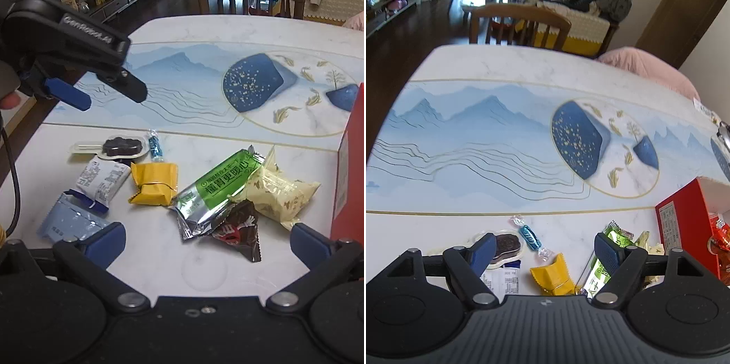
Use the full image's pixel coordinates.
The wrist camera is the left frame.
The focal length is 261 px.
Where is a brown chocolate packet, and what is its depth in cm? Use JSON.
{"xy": [242, 234], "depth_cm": 22.7}
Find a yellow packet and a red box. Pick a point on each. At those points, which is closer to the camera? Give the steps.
Yellow packet: at (153, 188), depth: about 27.4 cm
Red box: at (354, 171), depth: about 21.2 cm
Depths: 21.2 < 27.4
Closer to the camera: red box
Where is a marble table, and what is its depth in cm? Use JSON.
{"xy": [180, 32], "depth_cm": 57.9}
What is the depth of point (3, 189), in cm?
31.7
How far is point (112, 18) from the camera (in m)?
2.697
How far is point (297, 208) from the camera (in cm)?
23.3
